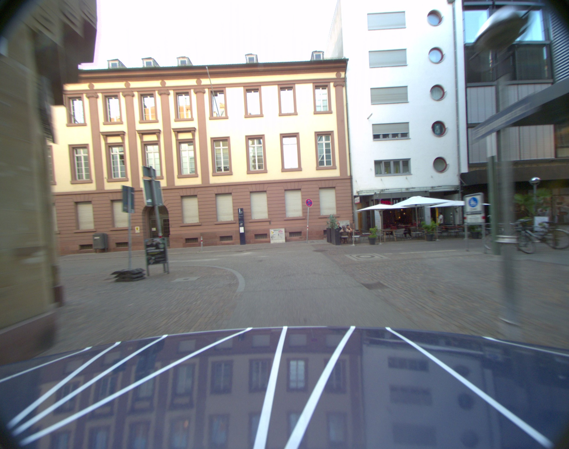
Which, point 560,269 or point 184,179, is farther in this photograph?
point 184,179

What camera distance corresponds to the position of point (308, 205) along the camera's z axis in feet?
45.5

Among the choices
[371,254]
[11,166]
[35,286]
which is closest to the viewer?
[11,166]

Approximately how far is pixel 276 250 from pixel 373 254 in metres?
5.74

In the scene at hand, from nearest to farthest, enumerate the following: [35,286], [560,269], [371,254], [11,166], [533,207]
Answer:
[11,166], [35,286], [560,269], [371,254], [533,207]

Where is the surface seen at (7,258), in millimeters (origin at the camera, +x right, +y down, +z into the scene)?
(-3187, 369, 2290)

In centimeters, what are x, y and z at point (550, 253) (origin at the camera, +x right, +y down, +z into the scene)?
(969, 98, 731)

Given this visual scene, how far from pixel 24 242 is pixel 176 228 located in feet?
46.2

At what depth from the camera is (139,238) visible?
15.4m

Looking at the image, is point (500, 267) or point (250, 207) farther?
point (250, 207)

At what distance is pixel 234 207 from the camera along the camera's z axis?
15.5 meters

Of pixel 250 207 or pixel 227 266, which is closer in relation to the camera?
pixel 227 266

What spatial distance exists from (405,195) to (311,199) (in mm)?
7506

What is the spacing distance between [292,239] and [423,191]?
36.0ft

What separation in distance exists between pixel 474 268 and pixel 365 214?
455 inches

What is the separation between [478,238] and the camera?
465 inches

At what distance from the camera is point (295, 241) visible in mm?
15909

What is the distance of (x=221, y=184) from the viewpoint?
15414mm

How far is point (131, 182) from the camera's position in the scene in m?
15.3

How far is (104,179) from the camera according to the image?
15.3m

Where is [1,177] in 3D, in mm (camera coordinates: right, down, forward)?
(-3251, -559, 2287)

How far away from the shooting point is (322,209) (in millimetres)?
15892

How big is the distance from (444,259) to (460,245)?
15.0 feet
